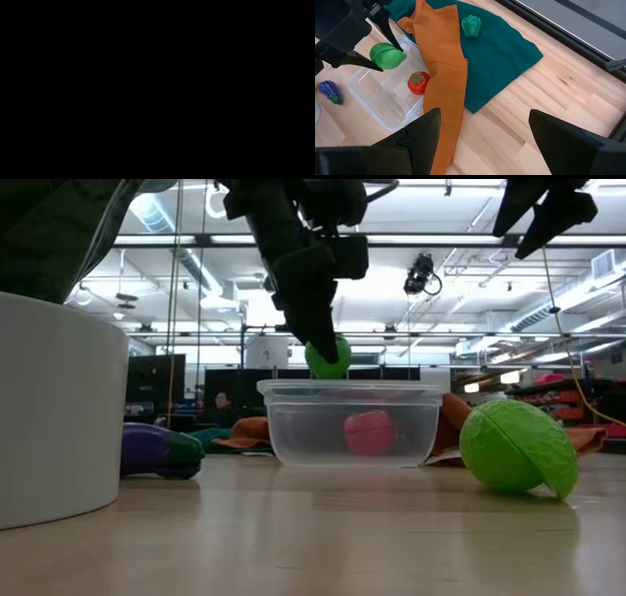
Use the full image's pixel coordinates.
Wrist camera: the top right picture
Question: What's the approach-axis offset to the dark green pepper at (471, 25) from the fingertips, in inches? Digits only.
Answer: 12.7

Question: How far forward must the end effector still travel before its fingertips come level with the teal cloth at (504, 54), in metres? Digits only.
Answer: 0.305

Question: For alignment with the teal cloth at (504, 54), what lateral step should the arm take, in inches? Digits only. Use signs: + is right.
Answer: 3.1

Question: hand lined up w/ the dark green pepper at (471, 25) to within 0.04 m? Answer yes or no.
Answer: No

